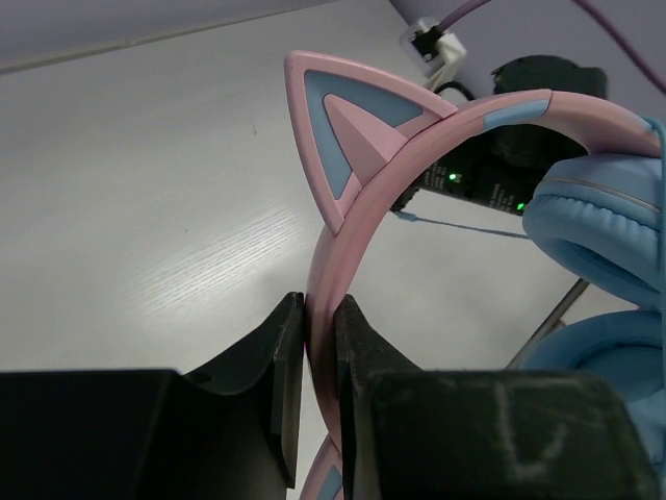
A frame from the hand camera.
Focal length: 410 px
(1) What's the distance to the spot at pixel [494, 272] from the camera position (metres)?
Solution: 0.685 metres.
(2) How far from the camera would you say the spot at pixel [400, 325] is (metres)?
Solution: 0.578 metres.
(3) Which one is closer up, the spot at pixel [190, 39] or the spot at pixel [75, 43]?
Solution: The spot at pixel [75, 43].
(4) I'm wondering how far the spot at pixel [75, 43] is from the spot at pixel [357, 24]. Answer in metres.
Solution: 0.487 metres.
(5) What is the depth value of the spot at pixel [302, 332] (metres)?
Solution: 0.131 metres.
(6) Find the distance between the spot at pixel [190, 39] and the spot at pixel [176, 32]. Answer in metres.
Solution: 0.022 metres.
